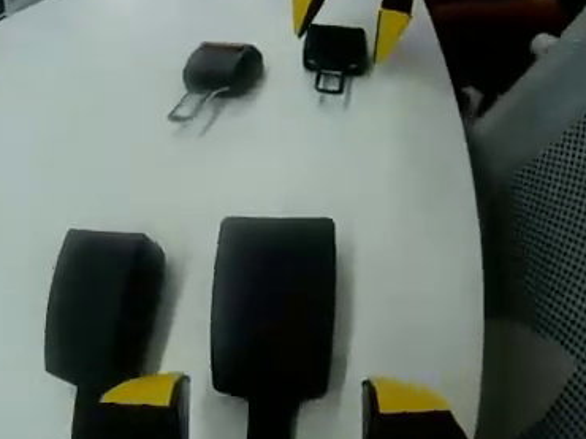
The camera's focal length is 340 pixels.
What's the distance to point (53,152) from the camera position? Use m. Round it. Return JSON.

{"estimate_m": 0.20}

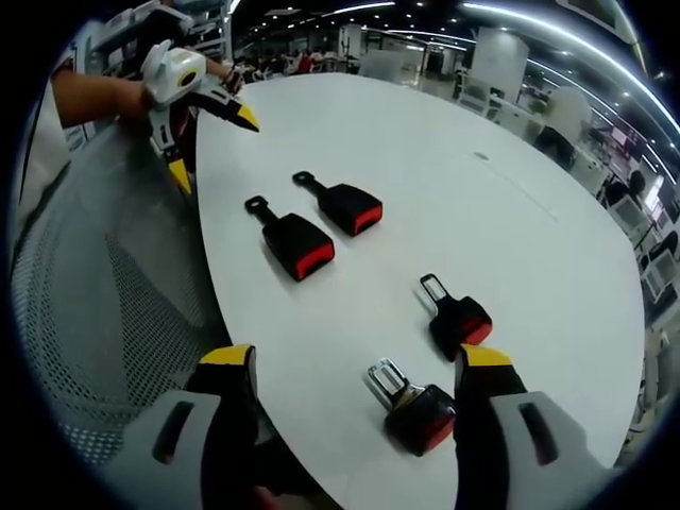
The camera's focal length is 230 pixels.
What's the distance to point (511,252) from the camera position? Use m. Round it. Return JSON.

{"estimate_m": 0.28}

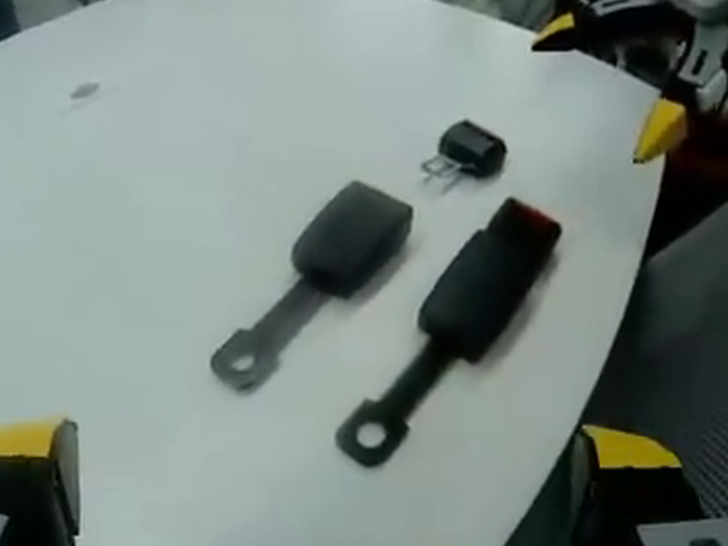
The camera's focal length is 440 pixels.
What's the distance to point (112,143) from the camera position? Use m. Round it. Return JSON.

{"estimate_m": 0.32}

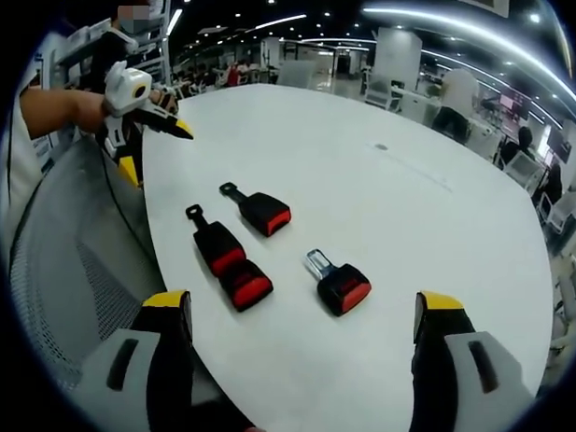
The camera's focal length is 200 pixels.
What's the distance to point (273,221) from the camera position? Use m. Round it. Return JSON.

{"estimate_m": 0.28}

